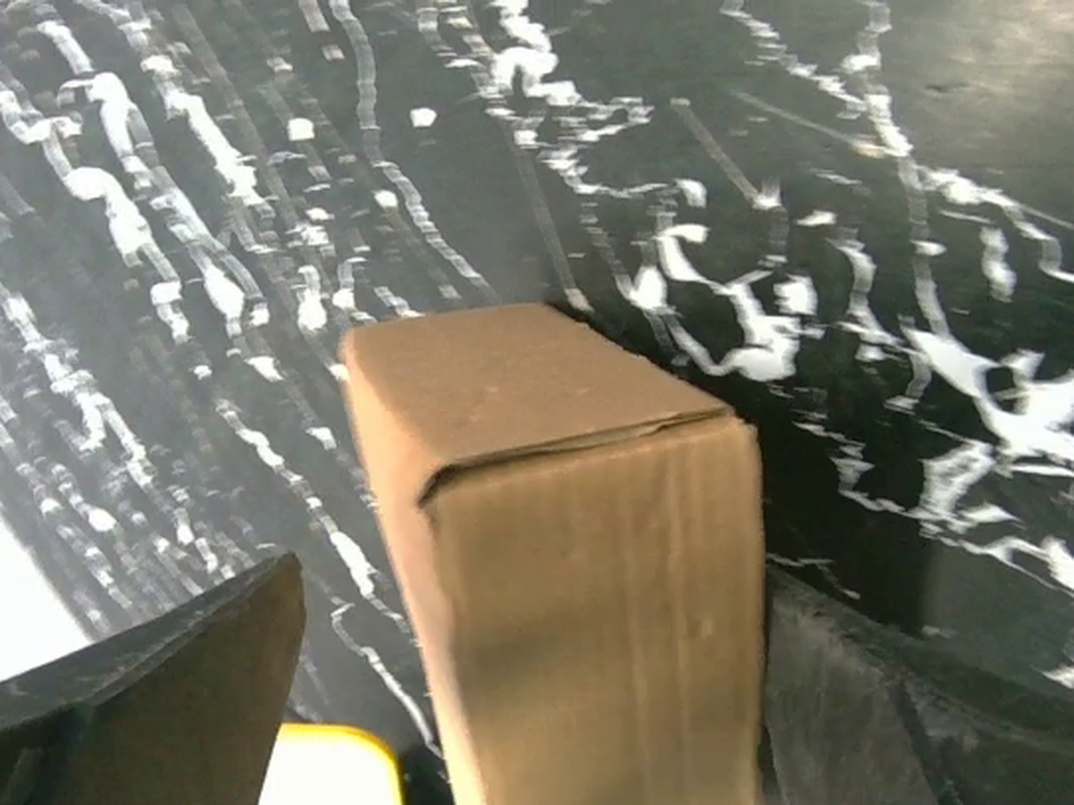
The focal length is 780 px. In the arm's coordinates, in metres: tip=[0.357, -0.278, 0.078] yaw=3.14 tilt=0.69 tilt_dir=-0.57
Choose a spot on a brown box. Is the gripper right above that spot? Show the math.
Brown box: at (568, 493)
Spot straight below the gripper: (667, 455)
Offset right in the picture: about 0.020 m, ignoring height (the point only appears left of the landing spot because of the viewpoint)
Offset up in the picture: about 0.033 m, ignoring height (the point only appears below the landing spot because of the viewpoint)
Picture right, in the arm's axes = (cos(yaw), sin(yaw)) = (cos(3.14), sin(3.14)) = (-1.000, 0.002)
Picture up, in the arm's axes = (-sin(yaw), cos(yaw)) = (-0.002, -1.000)
Move = offset right * picture right + offset up * picture up = 0.020 * (-1.000, 0.002) + 0.033 * (-0.002, -1.000) = (-0.020, -0.033) m
New position = tip + move = (0.357, -0.278) + (-0.020, -0.033) = (0.337, -0.311) m
Length of the move = sqrt((-0.020)^2 + (-0.033)^2) = 0.039 m
Lined up (within 0.02 m)? 0.039 >= 0.02, so no
